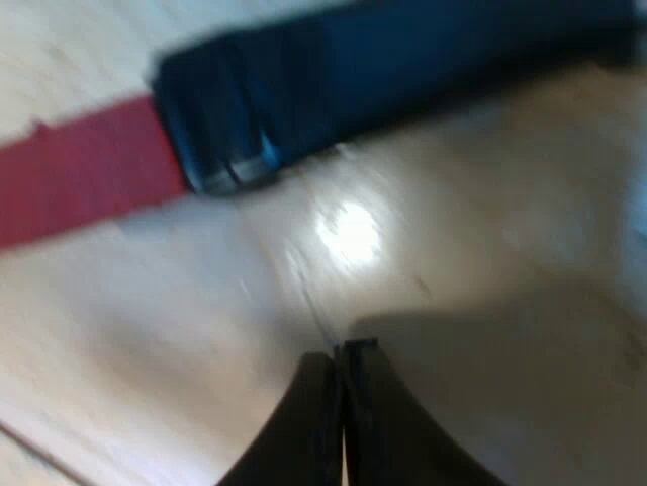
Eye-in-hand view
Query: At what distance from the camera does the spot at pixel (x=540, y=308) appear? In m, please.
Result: About 0.116 m
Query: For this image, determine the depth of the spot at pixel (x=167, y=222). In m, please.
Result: About 0.138 m
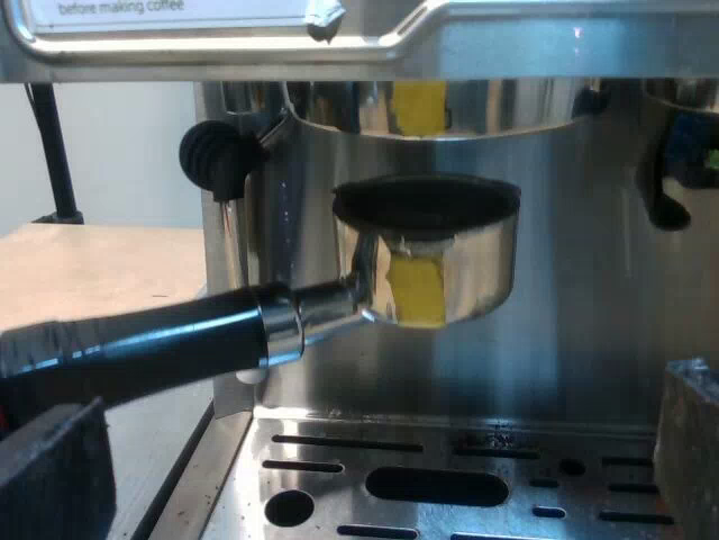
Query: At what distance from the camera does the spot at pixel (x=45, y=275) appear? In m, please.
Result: About 0.606 m
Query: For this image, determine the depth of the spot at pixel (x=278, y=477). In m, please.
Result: About 0.283 m
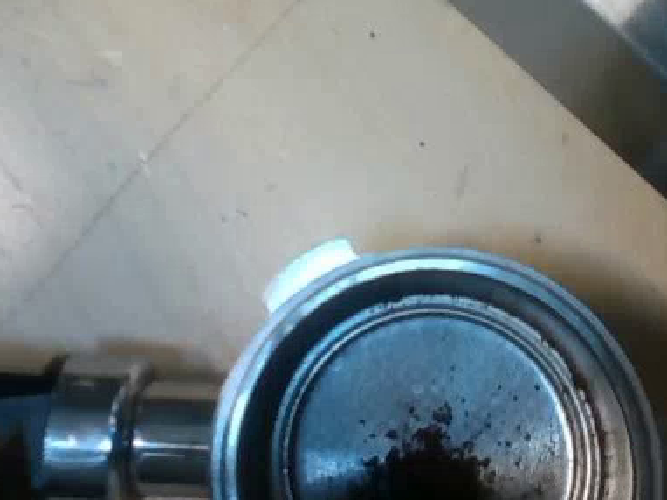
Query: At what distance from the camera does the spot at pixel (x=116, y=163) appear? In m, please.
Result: About 0.195 m
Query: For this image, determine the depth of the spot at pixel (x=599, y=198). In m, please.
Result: About 0.180 m
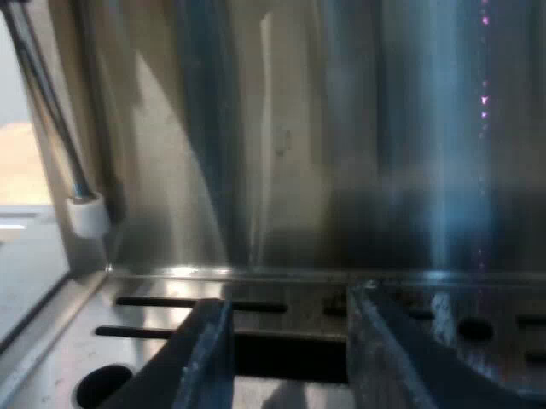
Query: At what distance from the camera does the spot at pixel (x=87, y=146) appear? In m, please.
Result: About 0.193 m
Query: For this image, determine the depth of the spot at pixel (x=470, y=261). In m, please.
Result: About 0.184 m
